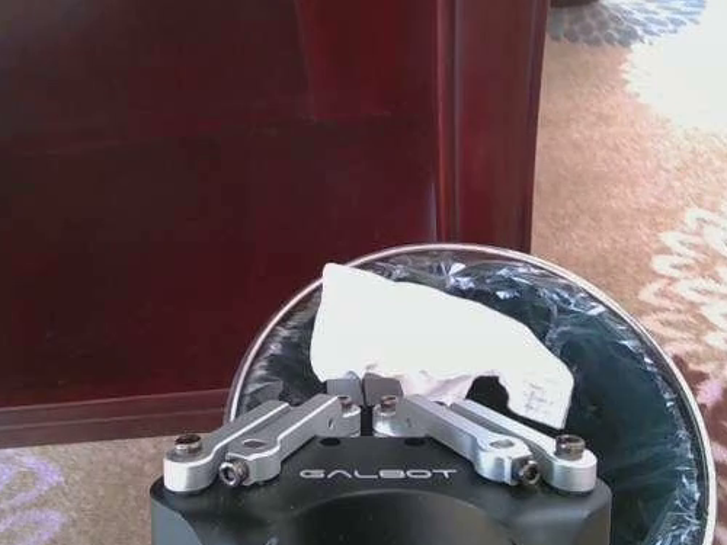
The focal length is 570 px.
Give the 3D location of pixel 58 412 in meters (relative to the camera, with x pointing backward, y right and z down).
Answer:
(-0.534, -0.294, 0.135)

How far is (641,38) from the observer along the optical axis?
1.026 meters

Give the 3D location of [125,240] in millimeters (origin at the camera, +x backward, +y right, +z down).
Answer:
(-668, -286, -38)

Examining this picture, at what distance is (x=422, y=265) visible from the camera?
0.350m

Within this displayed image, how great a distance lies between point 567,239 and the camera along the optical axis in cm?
71.1

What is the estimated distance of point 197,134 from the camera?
767 millimetres

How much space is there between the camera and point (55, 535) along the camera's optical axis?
509mm

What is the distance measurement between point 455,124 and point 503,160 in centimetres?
4.6

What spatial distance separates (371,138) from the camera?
0.755 meters

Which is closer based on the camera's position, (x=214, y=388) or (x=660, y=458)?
(x=660, y=458)

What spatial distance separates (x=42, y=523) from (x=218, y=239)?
0.334 metres

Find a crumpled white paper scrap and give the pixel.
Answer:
[432, 333]

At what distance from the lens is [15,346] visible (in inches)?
22.65

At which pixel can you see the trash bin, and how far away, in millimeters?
(687, 486), 261 millimeters

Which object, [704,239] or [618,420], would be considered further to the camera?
[704,239]

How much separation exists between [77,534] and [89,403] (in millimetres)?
117

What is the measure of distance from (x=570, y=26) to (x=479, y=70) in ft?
2.736

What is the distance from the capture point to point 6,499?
1.755 ft

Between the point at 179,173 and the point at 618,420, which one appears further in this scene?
the point at 179,173
